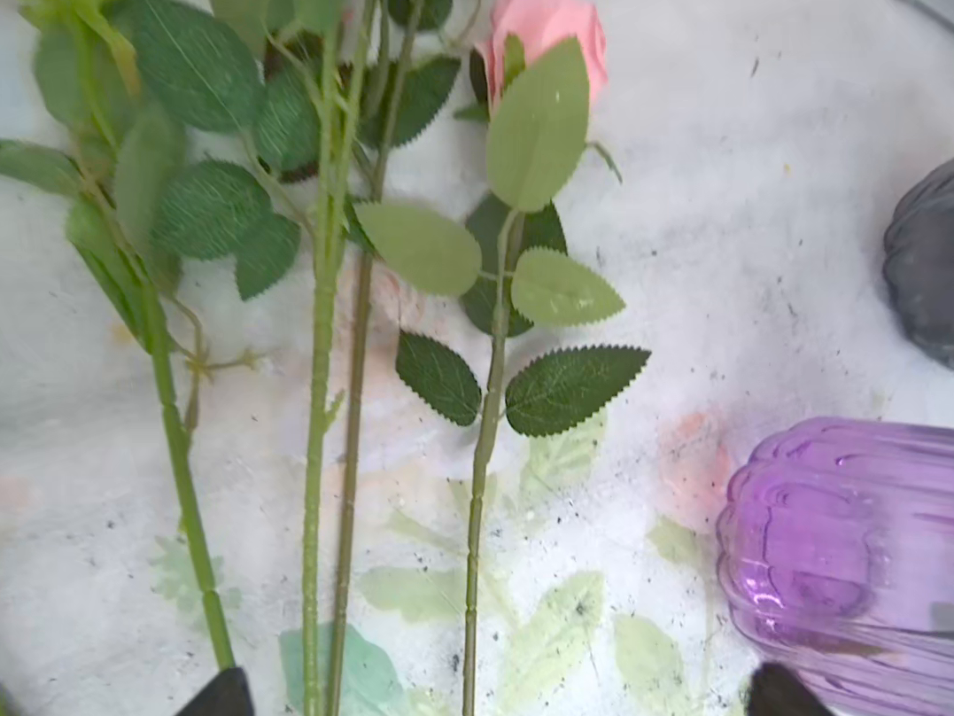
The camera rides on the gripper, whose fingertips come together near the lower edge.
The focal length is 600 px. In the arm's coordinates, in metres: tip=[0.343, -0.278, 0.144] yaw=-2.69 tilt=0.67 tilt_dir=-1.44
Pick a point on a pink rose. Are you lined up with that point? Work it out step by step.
Pink rose: pixel (536, 12)
Spot straight below the gripper: (421, 568)
Error right in the image ≈ 0.034 m
Error up in the image ≈ 0.191 m
Image right, in the arm's axes = (cos(yaw), sin(yaw)) = (cos(-2.69), sin(-2.69)) = (-0.900, -0.436)
Image up, in the arm's axes = (-sin(yaw), cos(yaw)) = (0.436, -0.900)
Move = error right × image right + error up × image up = 0.034 × (-0.900, -0.436) + 0.191 × (0.436, -0.900) = (0.053, -0.187) m
Target = tip + move = (0.343, -0.278) + (0.053, -0.187) = (0.396, -0.465) m
Length of the move = √(0.053² + (-0.187)²) = 0.194 m
Lined up (within 0.02 m)? 0.194 ≥ 0.02, so no
